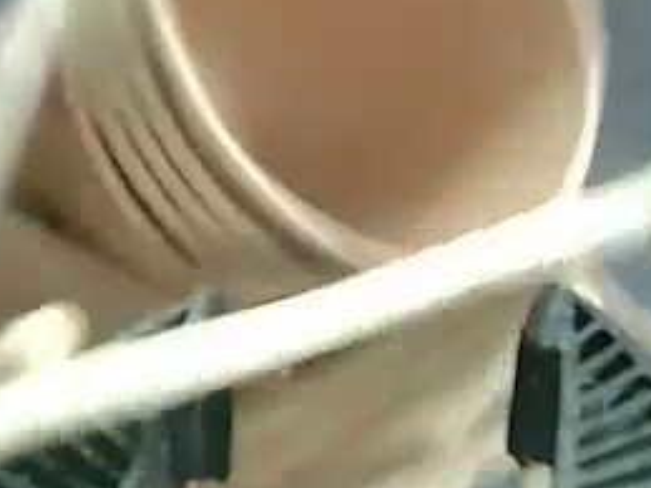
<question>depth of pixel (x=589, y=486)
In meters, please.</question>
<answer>0.098 m</answer>
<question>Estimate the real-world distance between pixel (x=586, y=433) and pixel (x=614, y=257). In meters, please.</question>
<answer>0.253 m</answer>
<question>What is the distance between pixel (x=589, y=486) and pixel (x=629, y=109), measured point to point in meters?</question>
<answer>0.294 m</answer>
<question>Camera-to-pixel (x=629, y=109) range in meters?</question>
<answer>0.373 m</answer>
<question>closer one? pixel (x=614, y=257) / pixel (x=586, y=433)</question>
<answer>pixel (x=586, y=433)</answer>
